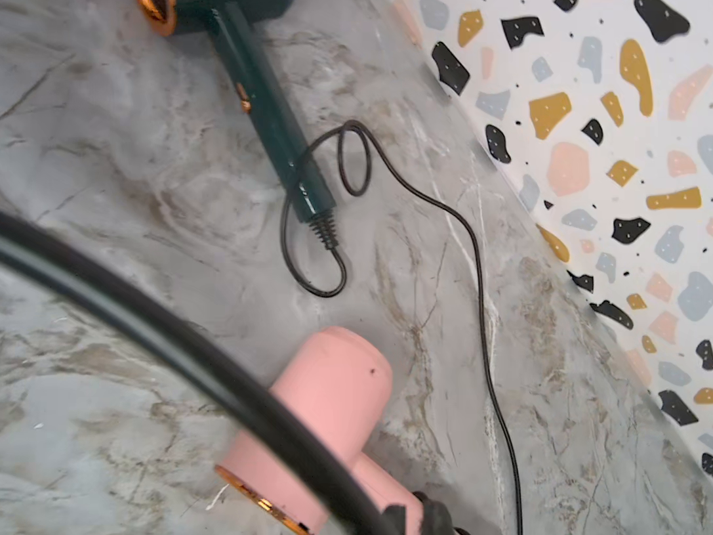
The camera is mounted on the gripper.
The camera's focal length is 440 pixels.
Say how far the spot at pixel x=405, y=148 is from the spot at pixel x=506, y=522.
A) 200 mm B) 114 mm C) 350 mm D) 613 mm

C

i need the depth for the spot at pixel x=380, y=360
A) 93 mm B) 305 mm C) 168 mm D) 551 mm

B

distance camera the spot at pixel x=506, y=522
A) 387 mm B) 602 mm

A

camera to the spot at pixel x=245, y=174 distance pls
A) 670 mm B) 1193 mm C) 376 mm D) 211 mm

C

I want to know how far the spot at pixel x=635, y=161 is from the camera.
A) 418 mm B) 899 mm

A

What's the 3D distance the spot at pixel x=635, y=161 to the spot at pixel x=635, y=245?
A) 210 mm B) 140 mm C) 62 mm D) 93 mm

D

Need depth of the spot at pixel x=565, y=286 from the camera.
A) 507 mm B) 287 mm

A

